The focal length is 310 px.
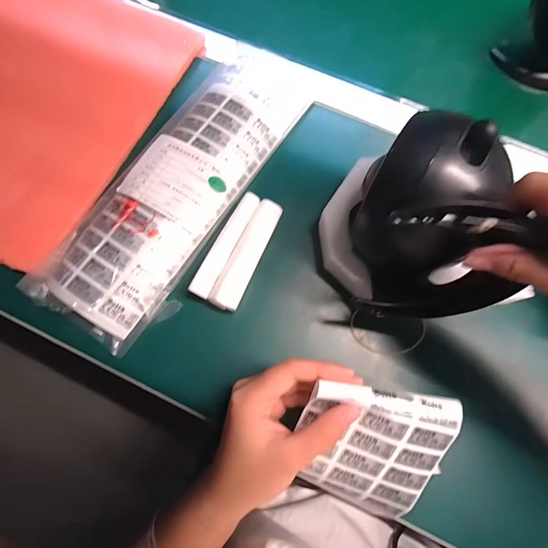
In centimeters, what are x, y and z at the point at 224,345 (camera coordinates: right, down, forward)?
(-4.6, 6.5, 29.0)

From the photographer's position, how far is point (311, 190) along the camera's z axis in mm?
321

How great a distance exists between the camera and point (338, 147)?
12.80 inches

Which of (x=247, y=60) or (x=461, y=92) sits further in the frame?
(x=461, y=92)

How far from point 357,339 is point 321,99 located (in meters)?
0.271

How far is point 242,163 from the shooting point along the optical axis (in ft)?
1.054

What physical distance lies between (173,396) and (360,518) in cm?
22.5

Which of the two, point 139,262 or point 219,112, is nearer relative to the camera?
point 139,262

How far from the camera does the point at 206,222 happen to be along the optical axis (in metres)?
0.307

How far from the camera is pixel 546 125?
687mm

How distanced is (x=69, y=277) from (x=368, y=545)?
0.364 m

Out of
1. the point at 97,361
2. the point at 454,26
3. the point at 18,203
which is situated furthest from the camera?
the point at 454,26

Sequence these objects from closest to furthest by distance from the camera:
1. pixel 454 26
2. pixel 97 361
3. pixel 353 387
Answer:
pixel 353 387
pixel 97 361
pixel 454 26

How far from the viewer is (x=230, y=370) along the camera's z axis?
0.931ft

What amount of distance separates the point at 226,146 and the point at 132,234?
0.415 ft

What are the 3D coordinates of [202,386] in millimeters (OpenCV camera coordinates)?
(-63, 100, 279)

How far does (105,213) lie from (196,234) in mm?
87

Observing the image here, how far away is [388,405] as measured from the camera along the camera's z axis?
0.684 feet

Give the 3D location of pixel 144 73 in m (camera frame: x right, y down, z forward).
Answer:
(-0.153, -0.237, 0.371)

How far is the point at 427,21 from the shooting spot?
0.717 meters

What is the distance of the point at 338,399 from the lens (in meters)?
0.206

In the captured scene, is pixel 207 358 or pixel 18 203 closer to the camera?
pixel 207 358

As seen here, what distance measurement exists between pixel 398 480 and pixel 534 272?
0.170 m
